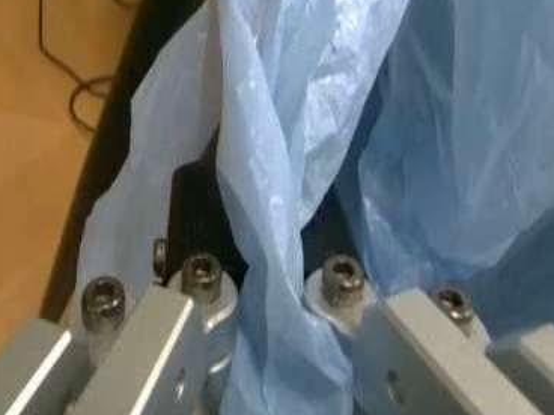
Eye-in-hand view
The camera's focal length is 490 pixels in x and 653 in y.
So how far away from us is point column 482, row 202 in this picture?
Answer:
146 mm
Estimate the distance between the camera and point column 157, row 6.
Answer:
371 mm
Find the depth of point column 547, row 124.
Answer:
138 mm
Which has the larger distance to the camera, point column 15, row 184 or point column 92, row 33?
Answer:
point column 92, row 33
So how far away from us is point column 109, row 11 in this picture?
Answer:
1123 mm
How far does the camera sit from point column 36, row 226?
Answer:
845 mm
